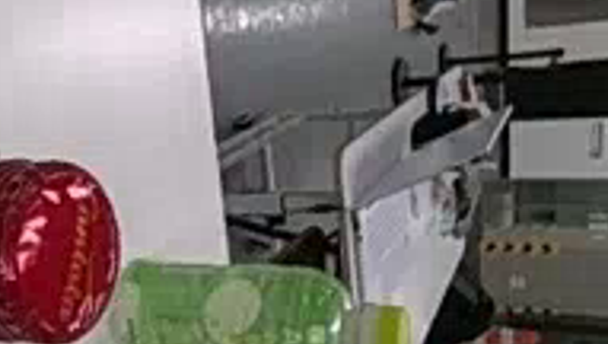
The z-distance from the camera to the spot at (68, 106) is 1.1 feet.
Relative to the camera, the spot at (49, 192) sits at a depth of 0.4 feet.
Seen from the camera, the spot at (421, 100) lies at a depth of 5.6 feet.
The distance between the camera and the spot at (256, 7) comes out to 9.0 feet.
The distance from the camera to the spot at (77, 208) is 0.4 feet.
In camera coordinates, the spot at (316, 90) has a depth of 11.0 feet.
